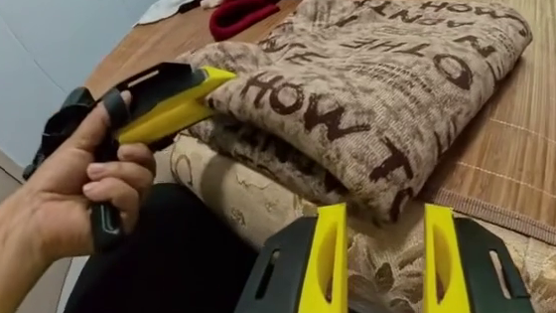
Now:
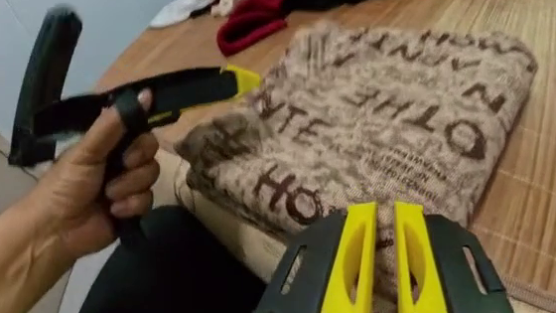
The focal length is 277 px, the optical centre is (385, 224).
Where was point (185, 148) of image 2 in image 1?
moved
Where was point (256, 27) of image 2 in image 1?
[248, 13]
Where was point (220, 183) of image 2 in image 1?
moved
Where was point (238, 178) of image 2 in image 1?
moved
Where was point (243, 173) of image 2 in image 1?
moved
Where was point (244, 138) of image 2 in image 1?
moved
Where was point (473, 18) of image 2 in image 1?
out of view
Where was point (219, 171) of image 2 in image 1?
moved
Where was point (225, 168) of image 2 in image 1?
moved
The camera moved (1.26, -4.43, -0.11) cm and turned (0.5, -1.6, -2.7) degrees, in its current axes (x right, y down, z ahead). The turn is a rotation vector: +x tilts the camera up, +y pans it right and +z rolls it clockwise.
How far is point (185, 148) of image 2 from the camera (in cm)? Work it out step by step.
Same point in image 1: it moved, so can't triangulate
Depth ≈ 24.6 cm
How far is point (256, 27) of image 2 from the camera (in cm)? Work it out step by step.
Same point in image 1: (248, 13)
Lens distortion: too large to triangulate
Depth ≈ 44.4 cm
